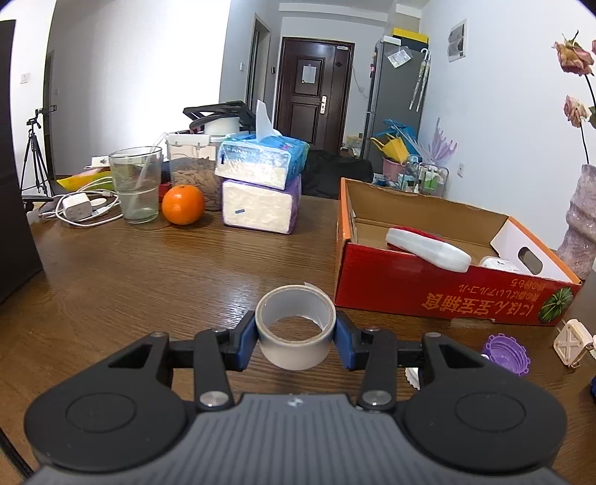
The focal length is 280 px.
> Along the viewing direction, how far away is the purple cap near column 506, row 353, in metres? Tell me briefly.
The distance from the camera to the purple cap near column 506, row 353 is 0.19 m.
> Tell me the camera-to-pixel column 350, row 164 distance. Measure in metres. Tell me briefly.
Pixel column 350, row 164 lies at roughly 1.58 m from the camera.
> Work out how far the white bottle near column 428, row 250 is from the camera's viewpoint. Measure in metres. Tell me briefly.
The z-distance from the camera to the white bottle near column 428, row 250 is 0.19 m.
